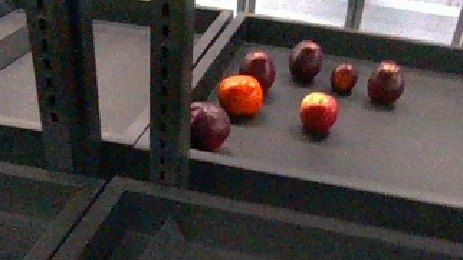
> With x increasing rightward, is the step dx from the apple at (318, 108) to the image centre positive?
no
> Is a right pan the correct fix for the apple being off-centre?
yes
